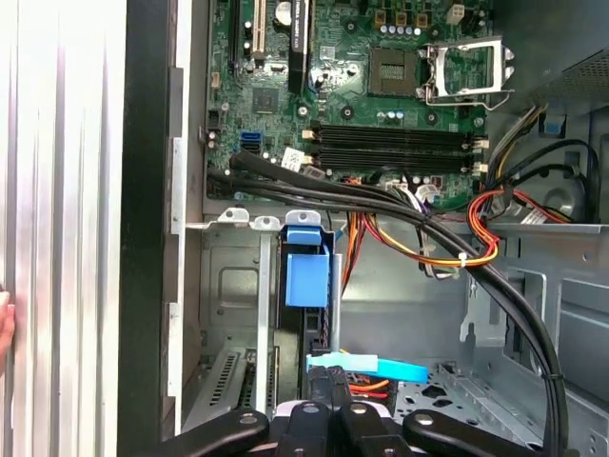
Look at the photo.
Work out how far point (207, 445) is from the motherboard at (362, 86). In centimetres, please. Approximately 30.4 cm
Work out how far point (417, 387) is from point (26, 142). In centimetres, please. Approximately 39.8 cm
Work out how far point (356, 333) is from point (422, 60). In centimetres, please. Approximately 25.3 cm
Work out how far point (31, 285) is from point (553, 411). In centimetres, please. Approximately 40.8 cm
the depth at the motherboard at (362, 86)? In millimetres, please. Approximately 327 mm
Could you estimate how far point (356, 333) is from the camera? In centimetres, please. Approximately 35.1 cm
